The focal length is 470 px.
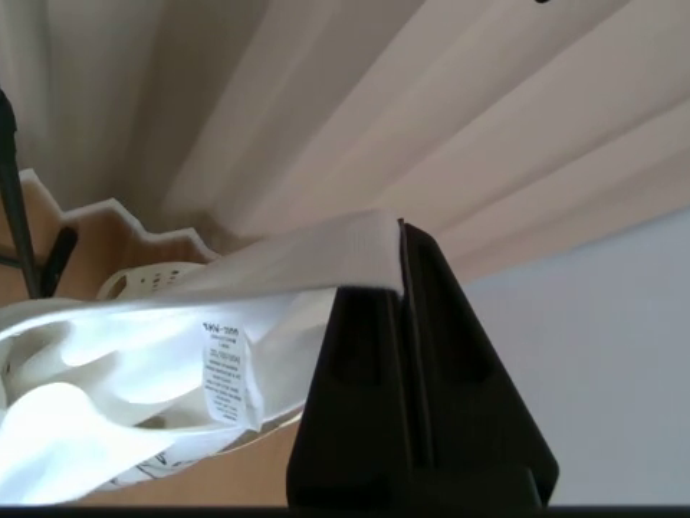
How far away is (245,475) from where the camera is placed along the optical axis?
118.0 centimetres

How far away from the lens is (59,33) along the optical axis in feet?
2.18

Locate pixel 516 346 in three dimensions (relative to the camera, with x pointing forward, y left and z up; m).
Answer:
(1.046, -0.393, -0.199)

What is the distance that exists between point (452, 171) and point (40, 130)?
31.12 inches

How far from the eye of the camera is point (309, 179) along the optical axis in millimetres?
921

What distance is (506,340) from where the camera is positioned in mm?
1077

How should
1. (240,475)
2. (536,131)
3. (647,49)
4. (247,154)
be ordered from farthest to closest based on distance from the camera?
1. (240,475)
2. (247,154)
3. (536,131)
4. (647,49)

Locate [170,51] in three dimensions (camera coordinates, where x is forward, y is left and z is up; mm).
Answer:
(680, 254, 303)

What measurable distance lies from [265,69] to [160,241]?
0.71m

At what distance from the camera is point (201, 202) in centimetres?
109.6

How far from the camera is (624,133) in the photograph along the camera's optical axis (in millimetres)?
666

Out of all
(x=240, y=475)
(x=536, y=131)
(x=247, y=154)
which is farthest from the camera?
(x=240, y=475)

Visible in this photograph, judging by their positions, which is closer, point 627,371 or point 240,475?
point 627,371

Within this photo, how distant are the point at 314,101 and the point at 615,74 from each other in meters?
0.42

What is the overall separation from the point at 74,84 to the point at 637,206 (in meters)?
0.99

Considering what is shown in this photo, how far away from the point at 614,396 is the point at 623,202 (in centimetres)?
35.4

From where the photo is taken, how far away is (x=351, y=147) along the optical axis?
0.81 m

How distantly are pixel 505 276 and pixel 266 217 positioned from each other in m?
0.60

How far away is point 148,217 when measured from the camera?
1209mm

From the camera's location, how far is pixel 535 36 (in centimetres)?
54.6

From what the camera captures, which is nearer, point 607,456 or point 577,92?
point 577,92

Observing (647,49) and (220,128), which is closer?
(647,49)

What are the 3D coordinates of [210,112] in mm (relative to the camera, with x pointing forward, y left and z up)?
(793, 227, 248)
